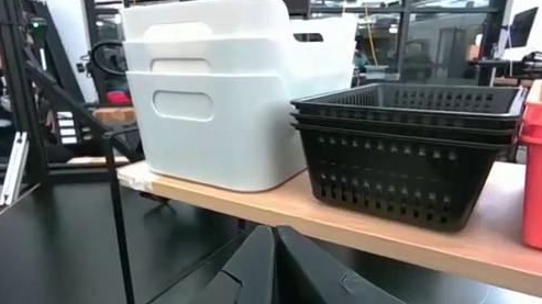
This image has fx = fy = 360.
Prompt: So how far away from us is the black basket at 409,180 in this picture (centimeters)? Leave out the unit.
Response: 19.6

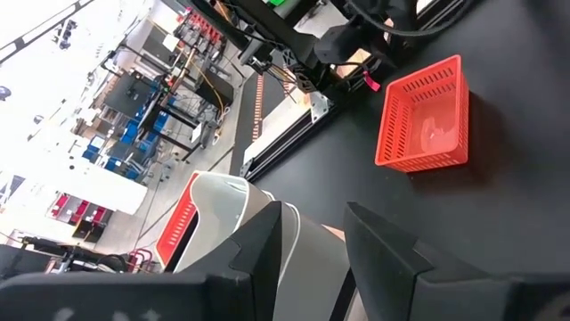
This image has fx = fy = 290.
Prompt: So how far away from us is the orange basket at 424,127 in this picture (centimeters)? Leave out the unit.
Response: 43.8

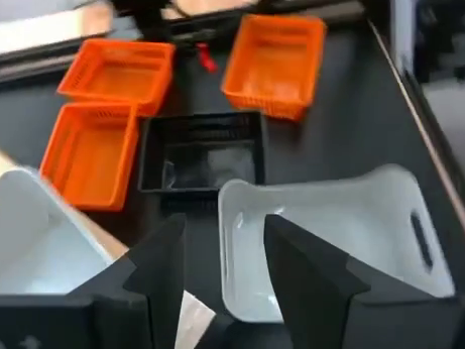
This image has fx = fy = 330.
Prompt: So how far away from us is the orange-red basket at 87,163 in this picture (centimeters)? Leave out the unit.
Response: 46.4

